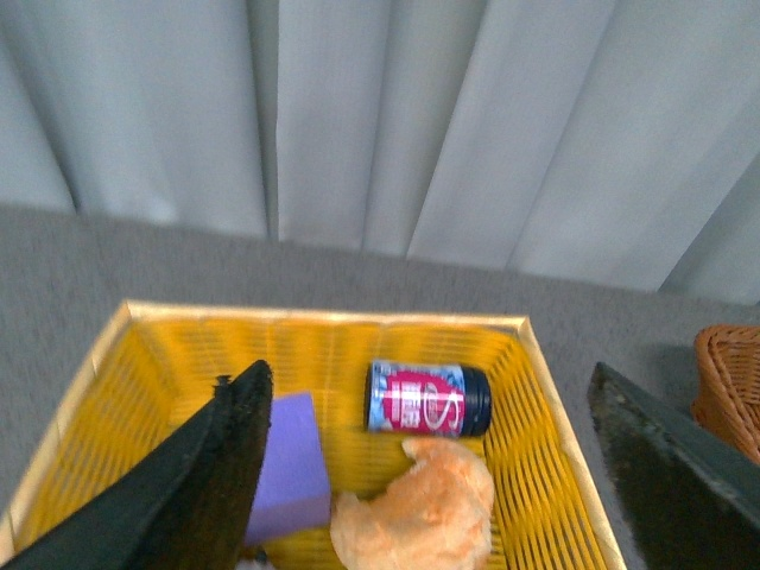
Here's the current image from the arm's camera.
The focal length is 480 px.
[request] What is the fingertip distance to the brown basket at (727, 404) in cm? Tell me briefly.
[reply] The gap between the jaw tips and the brown basket at (727, 404) is about 31.3 cm.
